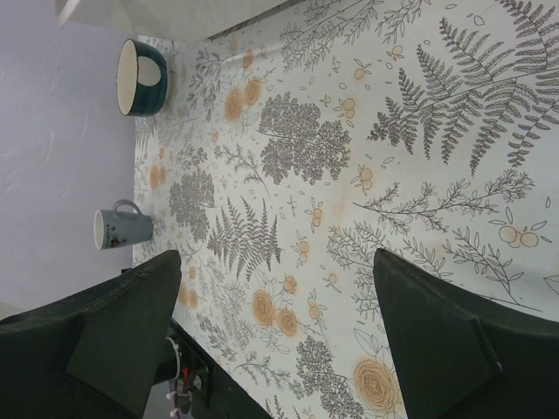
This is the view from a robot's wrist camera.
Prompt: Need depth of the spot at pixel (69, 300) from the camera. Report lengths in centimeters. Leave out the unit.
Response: 9.0

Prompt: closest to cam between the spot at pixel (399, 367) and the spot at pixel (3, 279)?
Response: spot at pixel (399, 367)

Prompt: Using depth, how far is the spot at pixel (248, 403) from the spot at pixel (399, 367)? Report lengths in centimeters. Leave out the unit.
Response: 34.5

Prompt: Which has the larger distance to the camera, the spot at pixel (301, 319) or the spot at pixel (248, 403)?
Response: spot at pixel (248, 403)

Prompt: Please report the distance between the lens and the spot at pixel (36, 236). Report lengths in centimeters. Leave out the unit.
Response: 65.8

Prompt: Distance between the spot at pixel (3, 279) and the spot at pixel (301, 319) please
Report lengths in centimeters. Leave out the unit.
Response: 62.2

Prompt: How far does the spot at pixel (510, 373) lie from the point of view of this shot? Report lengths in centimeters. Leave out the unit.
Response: 6.0

